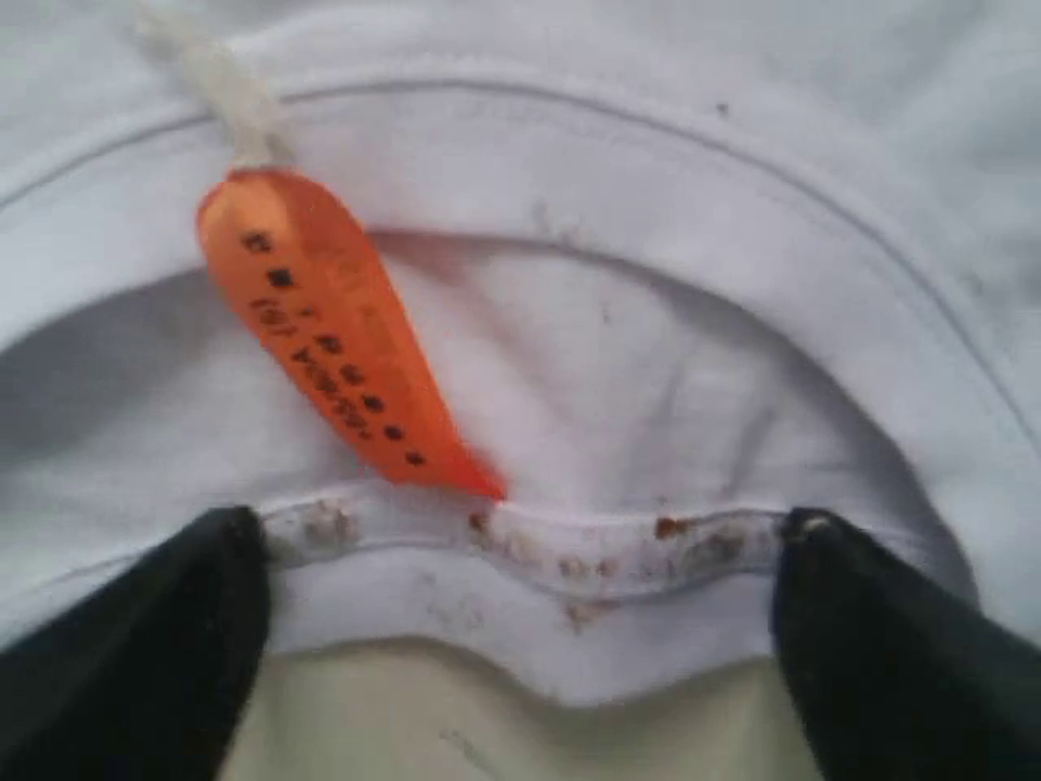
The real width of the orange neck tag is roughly 16mm.
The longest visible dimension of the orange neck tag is 50mm.
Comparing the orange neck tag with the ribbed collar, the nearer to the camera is the orange neck tag.
